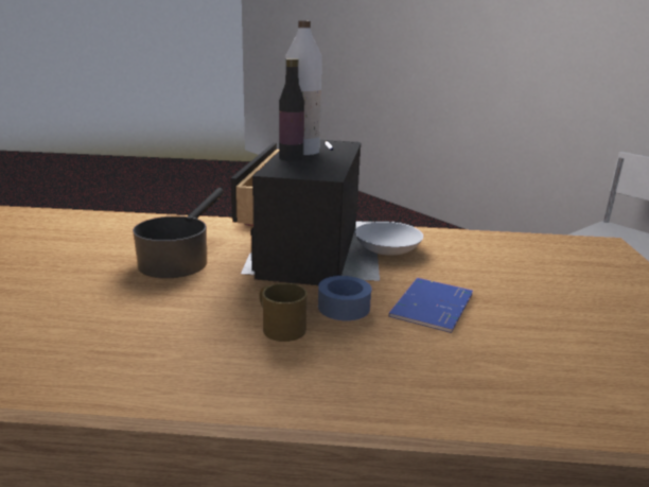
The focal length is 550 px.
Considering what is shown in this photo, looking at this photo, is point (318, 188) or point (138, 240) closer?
point (318, 188)

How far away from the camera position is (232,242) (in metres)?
1.478

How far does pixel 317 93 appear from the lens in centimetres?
133.7

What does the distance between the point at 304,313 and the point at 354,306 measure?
0.382 feet

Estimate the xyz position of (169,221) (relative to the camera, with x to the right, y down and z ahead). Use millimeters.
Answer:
(-392, -56, 1379)

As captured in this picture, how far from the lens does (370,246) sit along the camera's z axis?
54.80 inches

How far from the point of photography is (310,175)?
1.195 meters

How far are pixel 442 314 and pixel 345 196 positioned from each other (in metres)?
0.332

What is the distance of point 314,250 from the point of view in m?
1.221

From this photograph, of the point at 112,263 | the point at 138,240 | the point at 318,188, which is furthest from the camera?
the point at 112,263

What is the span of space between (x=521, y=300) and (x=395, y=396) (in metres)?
0.473

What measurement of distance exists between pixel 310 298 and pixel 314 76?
53.2 cm

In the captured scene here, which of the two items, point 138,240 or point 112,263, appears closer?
point 138,240

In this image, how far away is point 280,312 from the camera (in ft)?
3.307

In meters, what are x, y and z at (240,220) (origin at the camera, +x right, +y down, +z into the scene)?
(-0.191, -0.053, 1.241)

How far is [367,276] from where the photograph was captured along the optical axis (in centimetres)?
130.6

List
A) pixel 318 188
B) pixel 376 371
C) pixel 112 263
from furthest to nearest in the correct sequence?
pixel 112 263
pixel 318 188
pixel 376 371

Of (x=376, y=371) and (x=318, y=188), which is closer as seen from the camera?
(x=376, y=371)

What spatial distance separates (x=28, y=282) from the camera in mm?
1220

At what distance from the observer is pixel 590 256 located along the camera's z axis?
57.81 inches

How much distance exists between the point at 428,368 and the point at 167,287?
60.7cm

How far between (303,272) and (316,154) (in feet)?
1.062

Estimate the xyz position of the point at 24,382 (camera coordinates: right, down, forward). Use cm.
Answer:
(-49.0, 22.7, 89.3)
